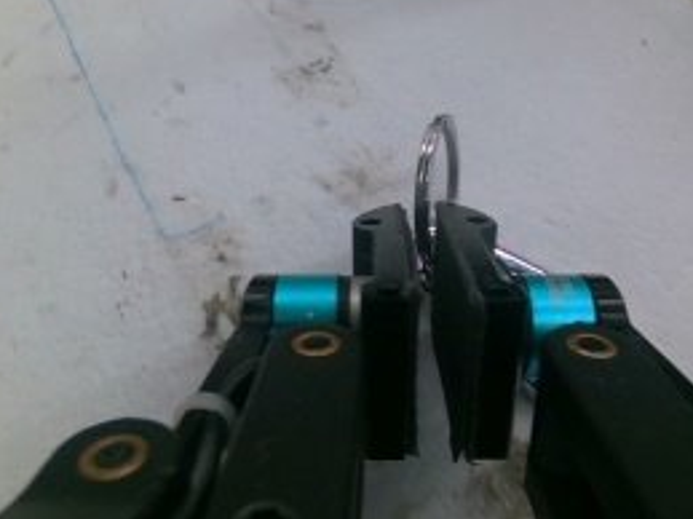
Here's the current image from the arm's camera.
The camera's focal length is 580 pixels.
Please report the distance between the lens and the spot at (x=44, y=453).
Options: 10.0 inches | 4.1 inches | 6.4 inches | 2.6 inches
4.1 inches
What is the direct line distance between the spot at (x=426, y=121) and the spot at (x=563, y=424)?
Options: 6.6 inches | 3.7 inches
3.7 inches
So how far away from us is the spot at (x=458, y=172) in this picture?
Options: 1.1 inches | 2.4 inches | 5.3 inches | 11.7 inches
5.3 inches
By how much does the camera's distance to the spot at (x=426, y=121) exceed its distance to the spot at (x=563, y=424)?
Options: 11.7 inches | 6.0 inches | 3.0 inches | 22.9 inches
3.0 inches
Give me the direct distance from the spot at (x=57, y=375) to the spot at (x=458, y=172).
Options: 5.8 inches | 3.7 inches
3.7 inches
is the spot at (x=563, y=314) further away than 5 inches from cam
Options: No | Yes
No
